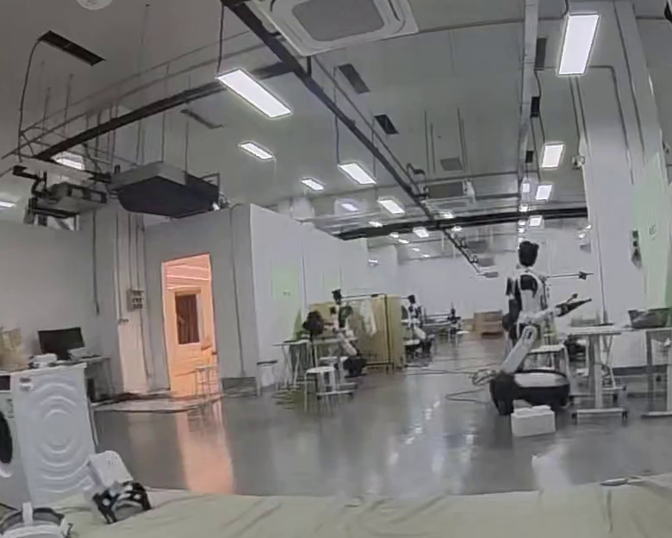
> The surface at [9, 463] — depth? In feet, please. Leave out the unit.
8.0
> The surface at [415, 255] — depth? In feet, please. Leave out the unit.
25.8
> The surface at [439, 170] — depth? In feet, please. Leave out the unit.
27.8
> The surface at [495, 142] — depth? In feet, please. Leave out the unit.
26.9
